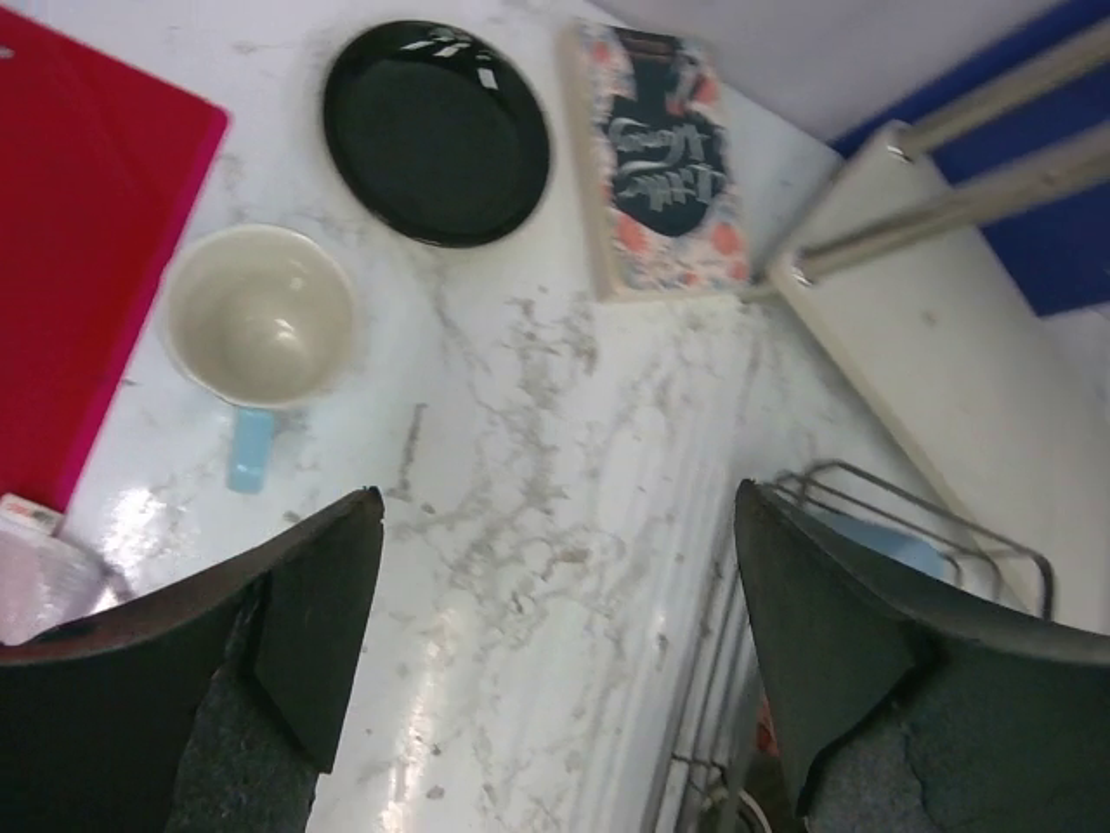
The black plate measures 15 cm across.
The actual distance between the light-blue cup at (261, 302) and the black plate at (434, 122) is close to 16 cm.
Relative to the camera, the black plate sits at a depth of 44 cm.
